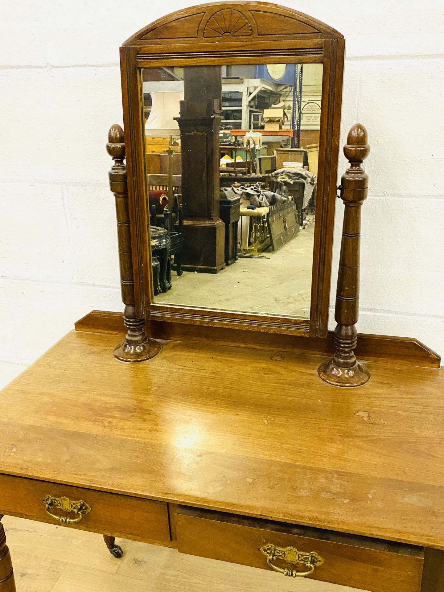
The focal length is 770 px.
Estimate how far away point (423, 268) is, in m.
1.770
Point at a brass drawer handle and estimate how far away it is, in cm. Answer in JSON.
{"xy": [292, 560], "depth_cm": 138.7}
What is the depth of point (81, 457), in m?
1.461
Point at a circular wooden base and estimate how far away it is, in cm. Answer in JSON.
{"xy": [343, 374], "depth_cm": 167.5}
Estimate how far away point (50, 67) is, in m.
1.838
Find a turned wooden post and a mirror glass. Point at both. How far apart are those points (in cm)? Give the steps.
Turned wooden post: pixel (350, 267), depth: about 161.8 cm
Mirror glass: pixel (232, 184), depth: about 162.6 cm
Difference in the image plane: about 30.5 cm
Depth difference = 162.6 - 161.8 = 0.8 cm
Distance = sqrt(difference in the image plane^2 + depth difference^2) = sqrt(30.5^2 + 0.8^2) = 30.5 cm
